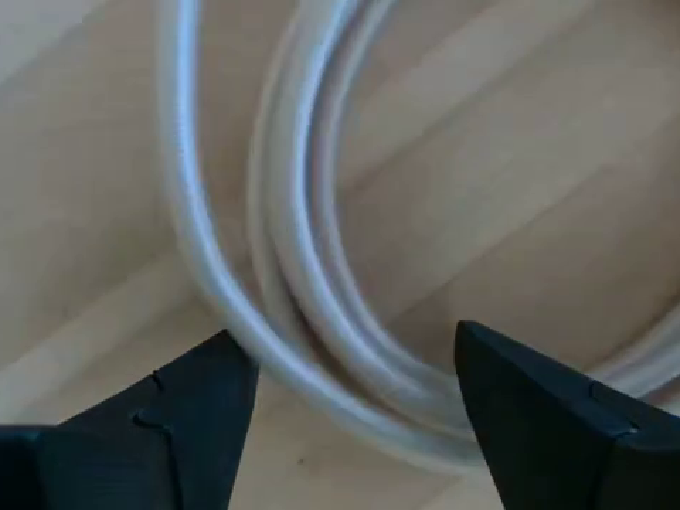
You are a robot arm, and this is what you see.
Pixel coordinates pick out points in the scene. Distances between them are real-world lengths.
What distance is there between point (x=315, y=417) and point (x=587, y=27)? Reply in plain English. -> roughly 108 mm
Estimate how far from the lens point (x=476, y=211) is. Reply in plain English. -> It's 108 mm away.
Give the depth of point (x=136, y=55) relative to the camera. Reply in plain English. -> Roughly 91 mm from the viewpoint.
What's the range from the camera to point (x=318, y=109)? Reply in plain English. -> Estimated at 96 mm.
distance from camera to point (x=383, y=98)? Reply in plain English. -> About 100 mm.
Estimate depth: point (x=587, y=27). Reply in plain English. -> About 104 mm.
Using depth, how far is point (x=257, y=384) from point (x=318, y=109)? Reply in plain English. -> My estimate is 61 mm.
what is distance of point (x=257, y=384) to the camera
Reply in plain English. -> Somewhere near 101 mm.
